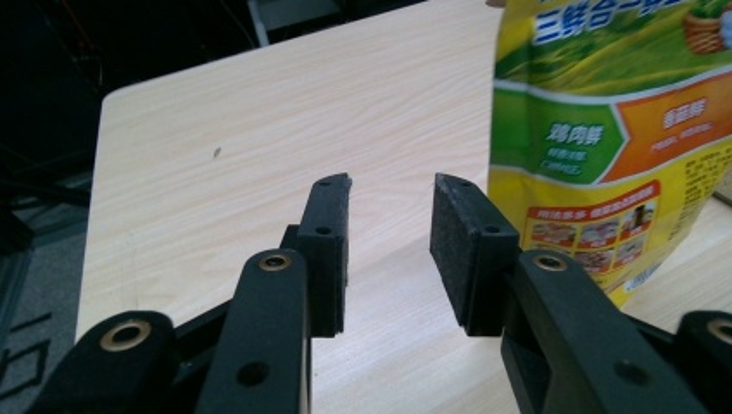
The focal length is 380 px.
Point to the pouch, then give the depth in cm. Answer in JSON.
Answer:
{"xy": [605, 130], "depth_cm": 11.8}

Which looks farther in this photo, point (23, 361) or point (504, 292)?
point (23, 361)

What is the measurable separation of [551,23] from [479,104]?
0.888ft

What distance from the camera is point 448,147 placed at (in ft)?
1.036

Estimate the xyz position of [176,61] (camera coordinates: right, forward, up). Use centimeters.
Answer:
(-78.3, 154.3, 60.6)

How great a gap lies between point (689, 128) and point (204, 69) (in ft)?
1.643

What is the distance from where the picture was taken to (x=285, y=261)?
0.240 feet

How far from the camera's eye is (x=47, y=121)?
120.5 centimetres

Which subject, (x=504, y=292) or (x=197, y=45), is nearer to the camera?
(x=504, y=292)

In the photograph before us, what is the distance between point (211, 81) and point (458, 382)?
43.1 cm

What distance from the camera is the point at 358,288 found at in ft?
0.752

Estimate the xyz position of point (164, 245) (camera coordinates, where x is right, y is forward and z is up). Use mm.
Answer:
(-146, 271, -28)

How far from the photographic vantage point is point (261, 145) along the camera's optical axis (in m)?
0.348

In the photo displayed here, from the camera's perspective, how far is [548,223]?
0.447 ft

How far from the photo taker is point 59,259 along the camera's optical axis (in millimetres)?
1152

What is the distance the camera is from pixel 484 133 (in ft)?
1.065

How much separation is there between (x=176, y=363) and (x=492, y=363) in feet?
0.549

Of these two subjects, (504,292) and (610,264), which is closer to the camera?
(504,292)
